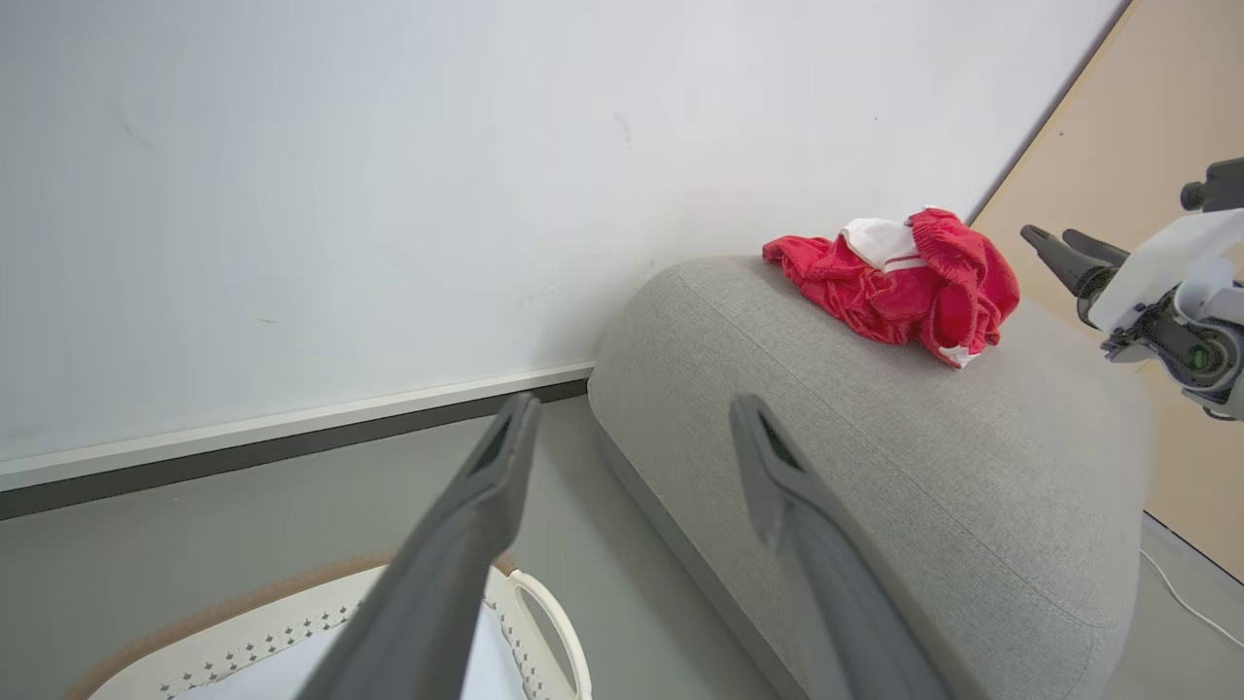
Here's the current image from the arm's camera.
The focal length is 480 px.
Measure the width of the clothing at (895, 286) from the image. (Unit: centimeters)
13.1
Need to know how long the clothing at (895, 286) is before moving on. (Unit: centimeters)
23.6
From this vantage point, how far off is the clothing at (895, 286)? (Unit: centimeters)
45.7
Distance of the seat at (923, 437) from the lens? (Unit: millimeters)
403
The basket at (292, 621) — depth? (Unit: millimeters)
337
